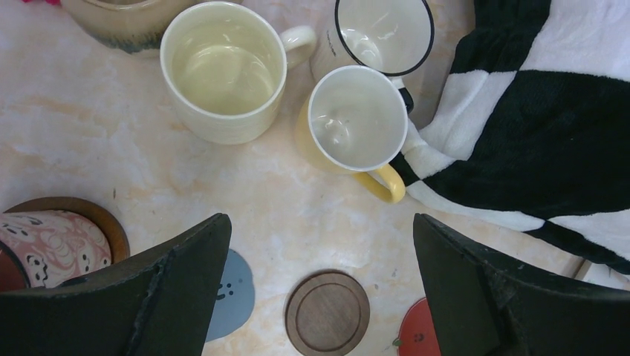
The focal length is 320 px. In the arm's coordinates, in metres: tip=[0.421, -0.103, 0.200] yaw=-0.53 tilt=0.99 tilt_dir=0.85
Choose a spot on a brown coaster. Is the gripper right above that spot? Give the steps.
Brown coaster: pixel (327, 314)
Where the gripper would land: (269, 213)
Offset right in the picture ≈ 0.060 m
Offset up in the picture ≈ -0.104 m
Picture right, in the arm's axes = (cos(yaw), sin(yaw)) = (cos(-0.53), sin(-0.53)) = (0.863, -0.506)
Picture up, in the arm's axes = (-sin(yaw), cos(yaw)) = (0.506, 0.863)
Move = offset right × picture right + offset up × picture up = 0.060 × (0.863, -0.506) + (-0.104) × (0.506, 0.863) = (-0.001, -0.120) m
New position = tip + move = (0.421, -0.103) + (-0.001, -0.120) = (0.420, -0.223) m
Length of the move = √((-0.001)² + (-0.120)²) = 0.120 m
Lined up (within 0.02 m)? 0.120 ≥ 0.02, so no
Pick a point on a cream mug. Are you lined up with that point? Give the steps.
Cream mug: pixel (353, 122)
Where the gripper would land: (269, 213)
Offset right in the picture ≈ 0.080 m
Offset up in the picture ≈ 0.092 m
Picture right, in the arm's axes = (cos(yaw), sin(yaw)) = (cos(-0.53), sin(-0.53)) = (0.863, -0.506)
Picture up, in the arm's axes = (-sin(yaw), cos(yaw)) = (0.506, 0.863)
Move = offset right × picture right + offset up × picture up = 0.080 × (0.863, -0.506) + 0.092 × (0.506, 0.863) = (0.116, 0.039) m
New position = tip + move = (0.421, -0.103) + (0.116, 0.039) = (0.537, -0.064) m
Length of the move = √(0.116² + 0.039²) = 0.122 m
Lined up (within 0.02 m)? 0.122 ≥ 0.02, so no
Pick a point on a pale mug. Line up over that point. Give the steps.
Pale mug: pixel (377, 33)
Where the gripper would land: (269, 213)
Offset right in the picture ≈ 0.103 m
Offset up in the picture ≈ 0.186 m
Picture right, in the arm's axes = (cos(yaw), sin(yaw)) = (cos(-0.53), sin(-0.53)) = (0.863, -0.506)
Picture up, in the arm's axes = (-sin(yaw), cos(yaw)) = (0.506, 0.863)
Move = offset right × picture right + offset up × picture up = 0.103 × (0.863, -0.506) + 0.186 × (0.506, 0.863) = (0.183, 0.108) m
New position = tip + move = (0.421, -0.103) + (0.183, 0.108) = (0.604, 0.005) m
Length of the move = √(0.183² + 0.108²) = 0.212 m
Lined up before the move (within 0.02 m)? 0.212 ≥ 0.02, so no
